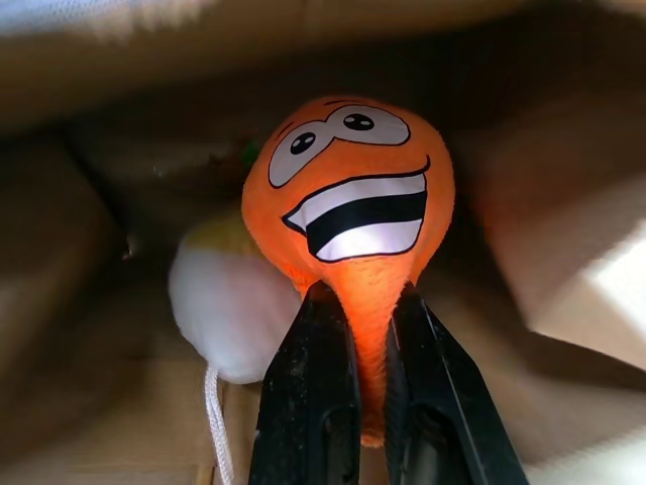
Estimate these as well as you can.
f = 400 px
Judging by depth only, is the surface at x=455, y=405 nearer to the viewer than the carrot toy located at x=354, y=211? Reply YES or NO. YES
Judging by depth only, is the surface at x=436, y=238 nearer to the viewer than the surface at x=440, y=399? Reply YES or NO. NO
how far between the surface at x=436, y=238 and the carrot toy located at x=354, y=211 2.0 cm
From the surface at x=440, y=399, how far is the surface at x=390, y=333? 1.5 cm
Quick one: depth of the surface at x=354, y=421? 6.1 cm
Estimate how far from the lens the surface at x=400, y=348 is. 6.8 cm
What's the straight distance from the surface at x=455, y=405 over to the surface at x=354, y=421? 1.6 cm
